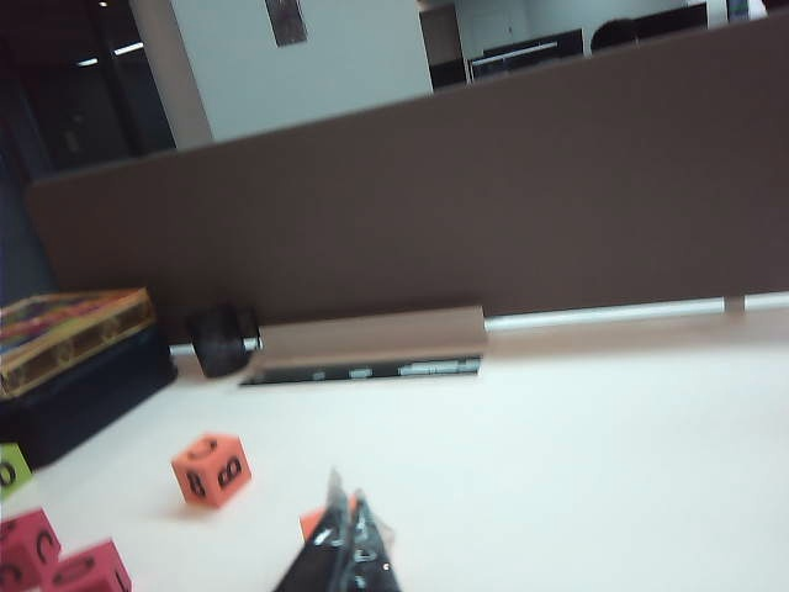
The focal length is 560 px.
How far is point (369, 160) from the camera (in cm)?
77.7
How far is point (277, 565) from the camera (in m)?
0.480
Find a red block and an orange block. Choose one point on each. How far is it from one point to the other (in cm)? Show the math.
Red block: pixel (28, 542), depth ~ 51.0 cm
Orange block: pixel (212, 469), depth ~ 56.7 cm
Gap across the image ~ 15.8 cm
Depth gap = 56.7 - 51.0 = 5.7 cm
Straight-line distance = sqrt(gap across the image**2 + depth gap**2) = sqrt(15.8**2 + 5.7**2) = 16.8 cm
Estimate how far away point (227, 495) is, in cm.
58.2
